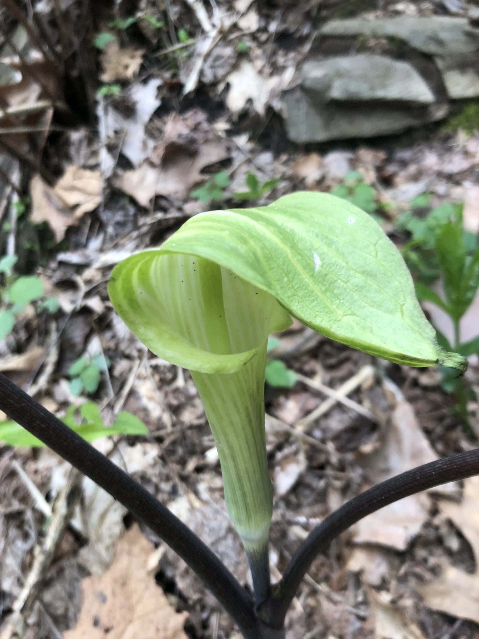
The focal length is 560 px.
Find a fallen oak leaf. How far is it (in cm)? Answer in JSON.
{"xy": [65, 198], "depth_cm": 49.7}
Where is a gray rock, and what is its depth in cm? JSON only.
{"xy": [350, 117], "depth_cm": 57.3}
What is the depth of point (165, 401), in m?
0.39
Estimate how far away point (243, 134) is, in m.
0.57
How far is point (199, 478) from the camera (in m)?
0.35
